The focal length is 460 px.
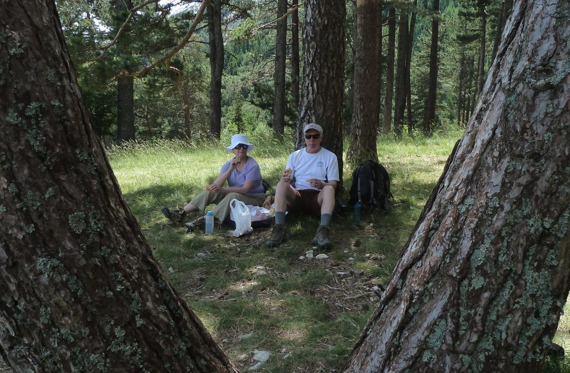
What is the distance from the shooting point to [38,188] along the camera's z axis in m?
1.31

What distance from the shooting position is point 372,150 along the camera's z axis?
7.64m

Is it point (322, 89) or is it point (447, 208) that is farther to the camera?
point (322, 89)

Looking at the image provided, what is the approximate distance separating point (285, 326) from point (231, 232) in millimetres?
2262

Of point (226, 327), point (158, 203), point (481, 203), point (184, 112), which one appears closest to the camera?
point (481, 203)

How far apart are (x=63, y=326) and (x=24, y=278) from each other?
0.61ft

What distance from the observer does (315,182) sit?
16.6 feet

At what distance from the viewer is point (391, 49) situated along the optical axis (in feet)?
60.7

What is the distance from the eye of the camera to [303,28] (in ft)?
18.5

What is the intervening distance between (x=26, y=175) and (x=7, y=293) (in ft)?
1.16

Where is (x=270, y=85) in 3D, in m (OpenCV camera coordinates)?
(-0.65, -4.42, 19.98)

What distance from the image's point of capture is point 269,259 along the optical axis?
14.7ft

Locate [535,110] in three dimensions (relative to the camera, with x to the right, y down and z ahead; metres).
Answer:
(0.77, -0.23, 1.40)

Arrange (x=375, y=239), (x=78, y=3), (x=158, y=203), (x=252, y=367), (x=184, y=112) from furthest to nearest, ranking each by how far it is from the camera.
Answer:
(x=184, y=112) > (x=78, y=3) > (x=158, y=203) > (x=375, y=239) > (x=252, y=367)

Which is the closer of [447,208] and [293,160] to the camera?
[447,208]

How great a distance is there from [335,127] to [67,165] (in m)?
4.62

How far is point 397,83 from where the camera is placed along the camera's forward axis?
58.9 feet

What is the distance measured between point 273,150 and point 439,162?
11.8ft

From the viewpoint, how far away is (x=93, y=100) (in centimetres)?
1878

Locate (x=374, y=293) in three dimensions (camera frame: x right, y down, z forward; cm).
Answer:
(71, 85, 362)

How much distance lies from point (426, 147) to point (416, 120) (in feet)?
89.4

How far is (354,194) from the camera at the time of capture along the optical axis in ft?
18.2

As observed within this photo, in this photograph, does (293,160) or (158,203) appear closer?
(293,160)
